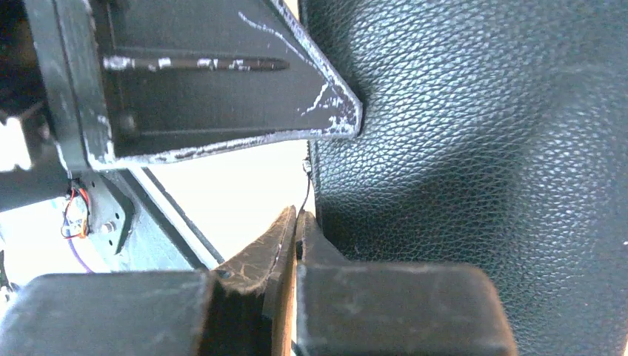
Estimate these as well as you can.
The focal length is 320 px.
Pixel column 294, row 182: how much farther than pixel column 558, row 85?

7.9 centimeters.

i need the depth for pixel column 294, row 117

10.6 centimeters.

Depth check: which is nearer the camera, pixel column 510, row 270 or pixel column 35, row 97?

Pixel column 35, row 97.

